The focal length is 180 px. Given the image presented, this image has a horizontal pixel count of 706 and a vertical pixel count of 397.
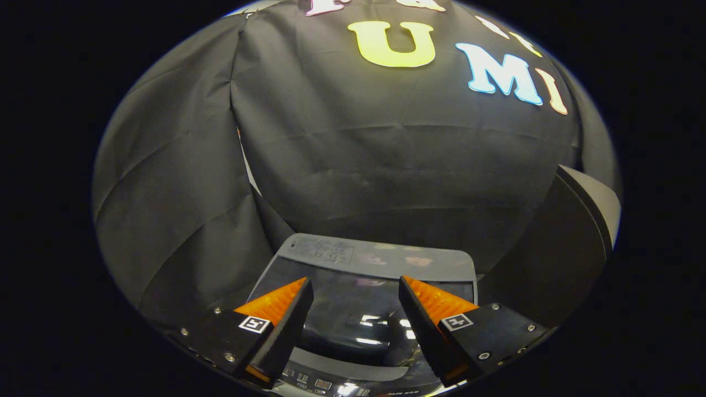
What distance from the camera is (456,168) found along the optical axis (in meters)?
0.448

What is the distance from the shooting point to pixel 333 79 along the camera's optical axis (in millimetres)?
383

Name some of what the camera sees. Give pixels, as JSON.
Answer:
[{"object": "washing machine", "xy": [365, 309]}]

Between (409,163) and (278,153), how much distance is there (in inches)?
14.91

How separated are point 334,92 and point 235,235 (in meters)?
0.562

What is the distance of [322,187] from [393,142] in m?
0.262

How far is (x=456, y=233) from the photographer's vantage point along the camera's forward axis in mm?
554

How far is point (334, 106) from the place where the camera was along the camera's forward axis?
43.3 cm

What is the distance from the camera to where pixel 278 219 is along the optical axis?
59.3 centimetres

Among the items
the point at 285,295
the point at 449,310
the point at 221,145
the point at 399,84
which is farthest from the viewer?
the point at 221,145

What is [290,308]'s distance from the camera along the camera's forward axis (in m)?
0.093

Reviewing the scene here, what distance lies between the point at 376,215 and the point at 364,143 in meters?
0.262

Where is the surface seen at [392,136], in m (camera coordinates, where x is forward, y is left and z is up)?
(0.445, -0.103, 0.187)

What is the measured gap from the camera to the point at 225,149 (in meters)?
0.438

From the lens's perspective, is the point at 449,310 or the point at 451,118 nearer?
the point at 449,310

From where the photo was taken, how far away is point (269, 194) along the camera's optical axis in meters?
0.561

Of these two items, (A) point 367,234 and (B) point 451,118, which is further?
(A) point 367,234

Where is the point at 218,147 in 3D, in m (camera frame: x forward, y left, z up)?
(0.420, 0.407, 0.183)
